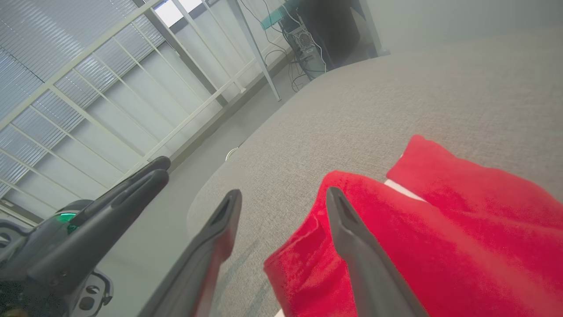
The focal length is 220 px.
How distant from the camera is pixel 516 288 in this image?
0.345 feet

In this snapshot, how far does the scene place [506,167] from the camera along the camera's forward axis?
0.15m

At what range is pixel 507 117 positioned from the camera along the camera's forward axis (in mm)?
178

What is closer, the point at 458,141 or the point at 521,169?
the point at 521,169

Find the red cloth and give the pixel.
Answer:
[440, 219]

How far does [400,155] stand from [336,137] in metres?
0.12

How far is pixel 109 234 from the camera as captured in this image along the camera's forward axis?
0.365 feet

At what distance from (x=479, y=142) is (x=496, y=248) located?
0.10m

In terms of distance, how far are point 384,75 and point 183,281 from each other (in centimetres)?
44.6

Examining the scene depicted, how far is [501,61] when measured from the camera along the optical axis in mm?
233

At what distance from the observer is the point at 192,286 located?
0.06 m

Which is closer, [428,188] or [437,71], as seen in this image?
[428,188]

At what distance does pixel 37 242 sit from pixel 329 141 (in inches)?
12.42

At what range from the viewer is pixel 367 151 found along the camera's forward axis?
262 mm

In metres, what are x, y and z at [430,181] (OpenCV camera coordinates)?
(0.126, 0.004, 0.181)

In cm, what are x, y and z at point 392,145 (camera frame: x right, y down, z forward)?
(12.6, -3.5, 24.4)

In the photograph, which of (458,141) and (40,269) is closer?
(40,269)

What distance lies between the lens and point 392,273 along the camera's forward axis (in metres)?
0.06
